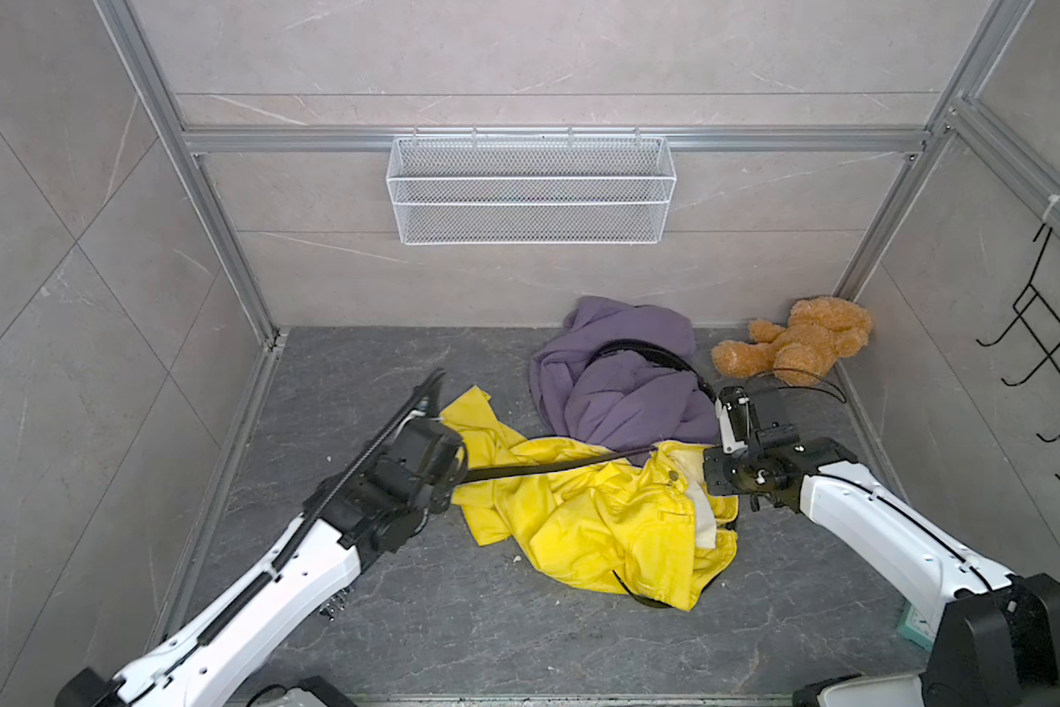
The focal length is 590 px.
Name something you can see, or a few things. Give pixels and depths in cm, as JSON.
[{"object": "black wire hook rack", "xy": [1038, 324], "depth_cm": 78.6}, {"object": "brown teddy bear", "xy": [818, 333], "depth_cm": 110.9}]
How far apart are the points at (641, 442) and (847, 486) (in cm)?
40.9
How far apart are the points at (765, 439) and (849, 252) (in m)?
0.643
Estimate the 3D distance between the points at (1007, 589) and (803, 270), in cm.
82.7
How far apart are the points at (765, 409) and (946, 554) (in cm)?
24.1
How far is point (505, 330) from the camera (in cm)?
123.6
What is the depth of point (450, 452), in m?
0.602
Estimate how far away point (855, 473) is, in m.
0.588
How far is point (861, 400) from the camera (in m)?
1.178
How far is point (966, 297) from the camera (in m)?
0.890
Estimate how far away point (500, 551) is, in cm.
92.4
